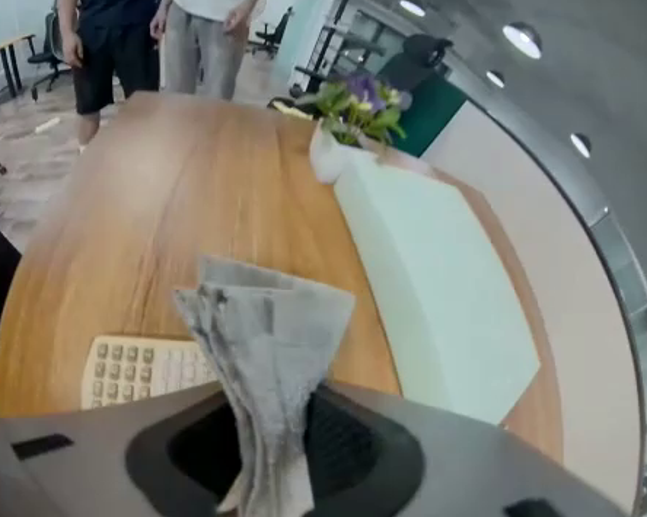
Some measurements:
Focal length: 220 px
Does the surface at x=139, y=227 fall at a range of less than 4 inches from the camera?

Nope.

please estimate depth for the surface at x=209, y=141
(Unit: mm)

It's 257 millimetres away.

